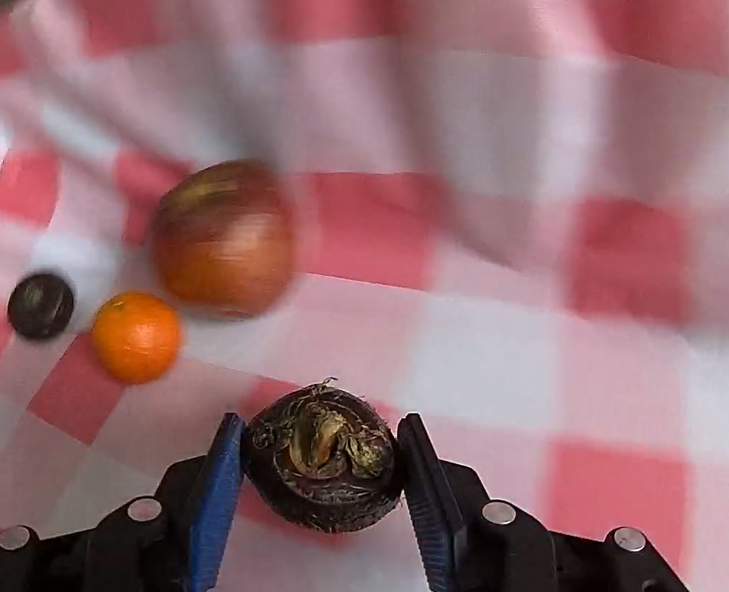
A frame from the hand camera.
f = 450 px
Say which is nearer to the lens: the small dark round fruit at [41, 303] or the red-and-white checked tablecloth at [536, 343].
the red-and-white checked tablecloth
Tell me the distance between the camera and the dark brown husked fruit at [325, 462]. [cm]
9.8 cm
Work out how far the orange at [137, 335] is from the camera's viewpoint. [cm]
15.5 cm
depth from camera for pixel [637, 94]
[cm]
11.7 cm
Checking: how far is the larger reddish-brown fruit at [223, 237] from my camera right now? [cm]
16.2 cm
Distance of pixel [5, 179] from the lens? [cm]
21.7 cm
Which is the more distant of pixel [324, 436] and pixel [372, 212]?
pixel [372, 212]
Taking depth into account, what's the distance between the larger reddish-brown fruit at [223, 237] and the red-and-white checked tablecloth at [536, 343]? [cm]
12.7 cm
